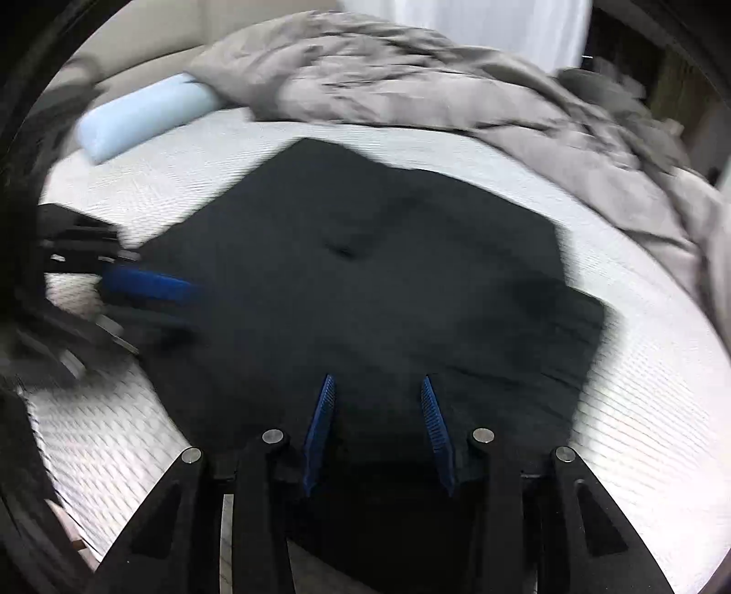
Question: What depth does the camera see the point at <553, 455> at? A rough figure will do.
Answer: The point at <553, 455> sits about 6 cm away.

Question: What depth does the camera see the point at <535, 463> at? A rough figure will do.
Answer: The point at <535, 463> sits about 6 cm away.

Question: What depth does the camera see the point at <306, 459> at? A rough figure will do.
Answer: The point at <306, 459> sits about 7 cm away.

